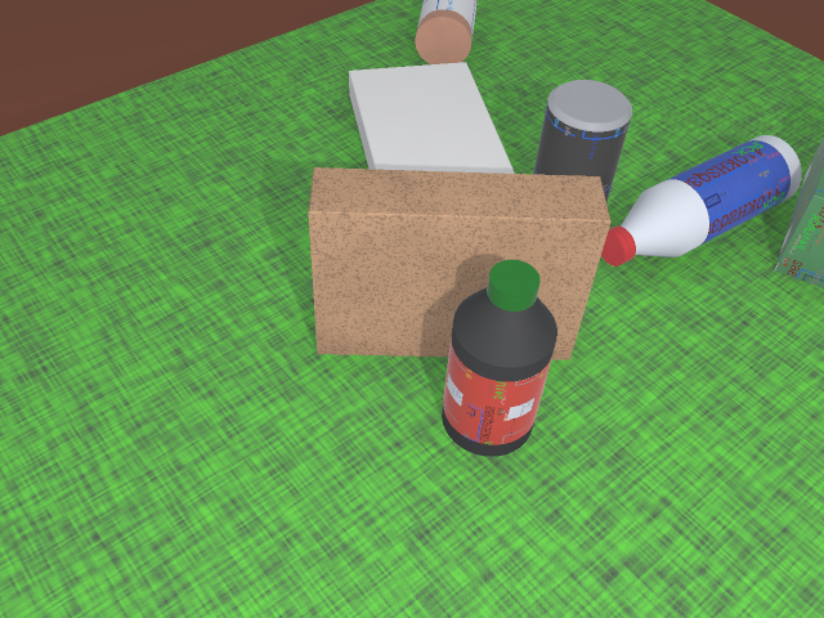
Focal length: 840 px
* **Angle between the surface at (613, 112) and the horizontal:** 1 deg
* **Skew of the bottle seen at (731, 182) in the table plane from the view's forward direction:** 53 deg
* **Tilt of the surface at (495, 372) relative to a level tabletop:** 89 deg
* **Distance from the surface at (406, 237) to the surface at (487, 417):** 12.8 cm
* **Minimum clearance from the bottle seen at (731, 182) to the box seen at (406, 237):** 5.8 cm
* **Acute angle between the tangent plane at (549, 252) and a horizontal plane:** 90 deg
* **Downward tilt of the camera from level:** 48 deg
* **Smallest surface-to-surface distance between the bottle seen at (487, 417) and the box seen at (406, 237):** 2.0 cm
